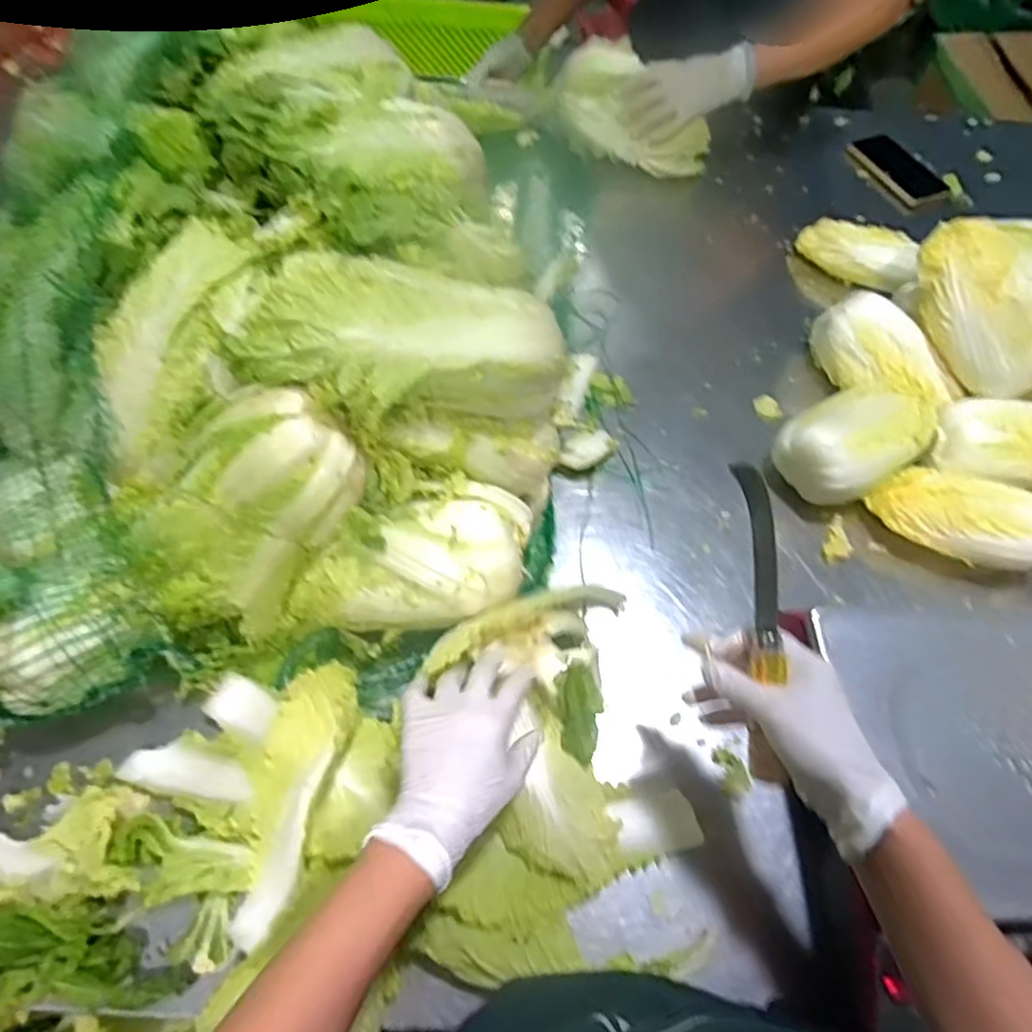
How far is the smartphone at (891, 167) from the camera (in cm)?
100.1
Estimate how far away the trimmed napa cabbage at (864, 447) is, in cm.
70.7
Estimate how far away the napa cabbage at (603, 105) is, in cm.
95.0
